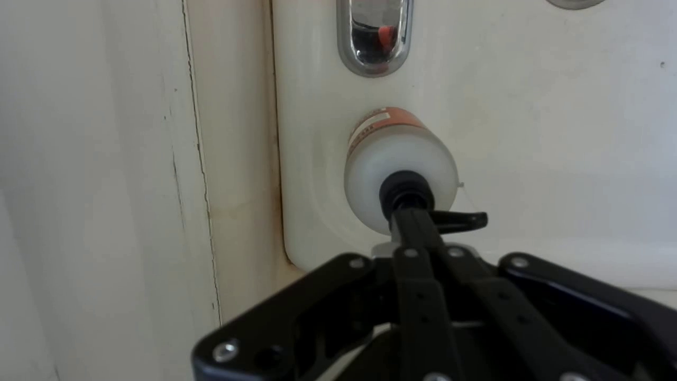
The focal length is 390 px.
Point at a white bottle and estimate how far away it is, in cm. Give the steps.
Location: (393, 146)
Edges: (345, 188), (445, 146)
Span in pixels = √((445 − 345)² + (188 − 146)²) = 108 px
Physical span ≈ 5.9 cm
Depth = focal length × physical span ÷ span in pixels = 390 × 5.9 ÷ 108 = 21.3 cm
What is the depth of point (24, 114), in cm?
11.5
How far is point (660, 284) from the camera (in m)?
0.354
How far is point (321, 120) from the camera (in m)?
0.326
